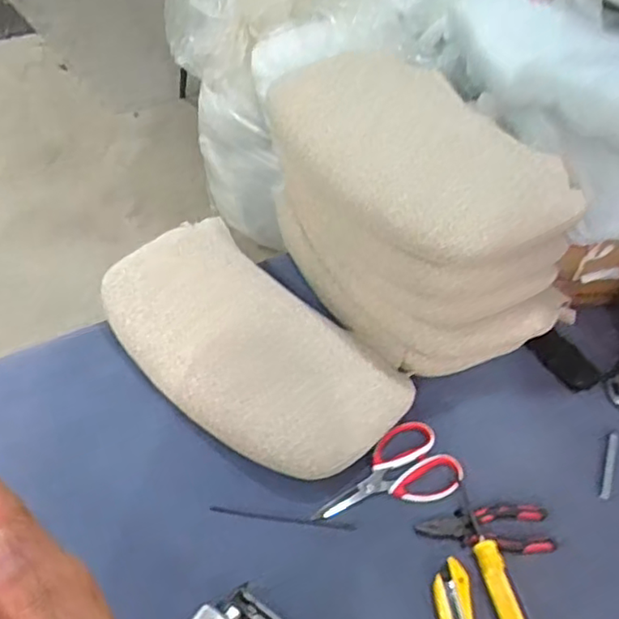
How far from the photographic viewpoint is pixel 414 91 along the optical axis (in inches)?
35.28

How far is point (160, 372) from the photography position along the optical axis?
827 mm

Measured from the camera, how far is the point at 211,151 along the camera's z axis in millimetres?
1892

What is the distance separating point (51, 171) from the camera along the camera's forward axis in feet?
7.90

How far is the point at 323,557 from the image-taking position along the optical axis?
0.72 metres

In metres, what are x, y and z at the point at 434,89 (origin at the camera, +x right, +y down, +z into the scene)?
(0.172, -0.302, 0.902)

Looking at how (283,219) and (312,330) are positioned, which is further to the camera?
(283,219)

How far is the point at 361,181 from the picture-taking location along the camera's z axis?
78.8cm

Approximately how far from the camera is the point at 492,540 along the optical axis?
728mm

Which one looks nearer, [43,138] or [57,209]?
[57,209]

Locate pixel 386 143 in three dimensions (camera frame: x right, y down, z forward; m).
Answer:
(0.096, -0.206, 0.815)

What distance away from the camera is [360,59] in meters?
0.94

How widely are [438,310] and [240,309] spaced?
266mm

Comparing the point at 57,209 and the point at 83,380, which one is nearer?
the point at 83,380

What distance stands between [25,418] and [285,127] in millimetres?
515

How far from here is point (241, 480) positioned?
77.8cm

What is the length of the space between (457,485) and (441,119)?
45.6 cm

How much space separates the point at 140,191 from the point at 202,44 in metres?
0.80

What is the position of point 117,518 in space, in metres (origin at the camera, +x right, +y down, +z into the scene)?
(-0.218, 0.237, 0.731)

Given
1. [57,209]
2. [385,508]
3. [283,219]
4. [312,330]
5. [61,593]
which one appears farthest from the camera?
[57,209]

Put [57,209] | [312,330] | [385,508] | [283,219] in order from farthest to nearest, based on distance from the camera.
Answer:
[57,209] > [283,219] > [312,330] > [385,508]

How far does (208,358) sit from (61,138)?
84.42 inches

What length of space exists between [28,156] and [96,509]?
6.891 ft
